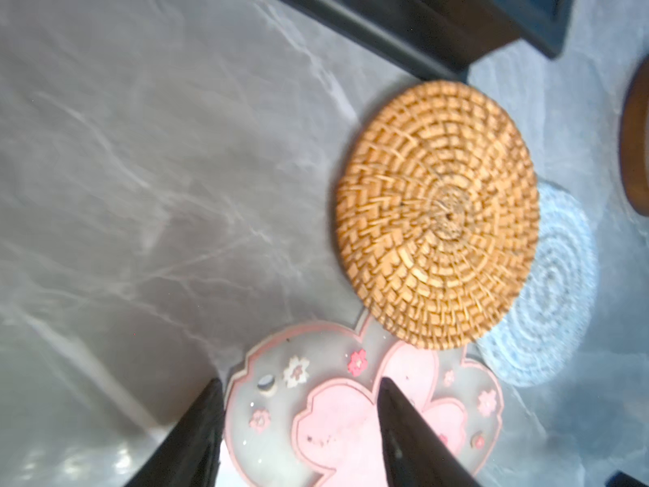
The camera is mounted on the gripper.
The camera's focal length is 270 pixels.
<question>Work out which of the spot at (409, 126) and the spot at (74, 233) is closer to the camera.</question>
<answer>spot at (74, 233)</answer>
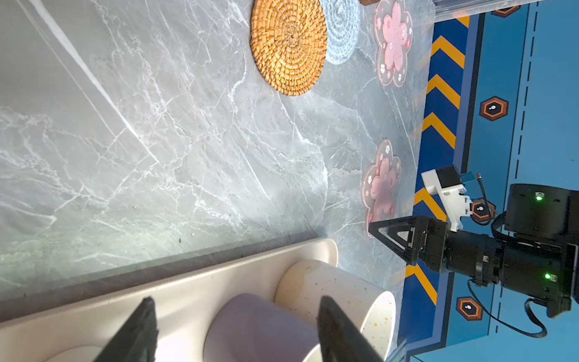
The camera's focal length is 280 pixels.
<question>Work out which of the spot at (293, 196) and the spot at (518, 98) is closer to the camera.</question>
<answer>spot at (293, 196)</answer>
